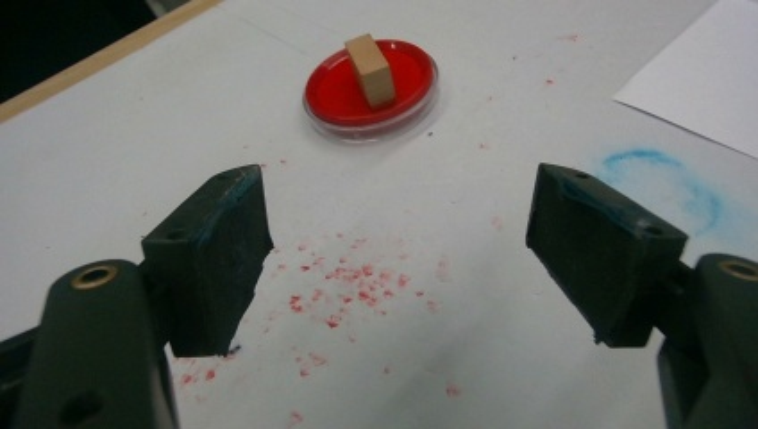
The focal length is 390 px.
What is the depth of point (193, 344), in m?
0.077
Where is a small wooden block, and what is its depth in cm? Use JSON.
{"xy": [367, 58], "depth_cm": 19.3}
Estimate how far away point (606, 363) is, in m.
0.128
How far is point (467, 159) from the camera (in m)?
0.191
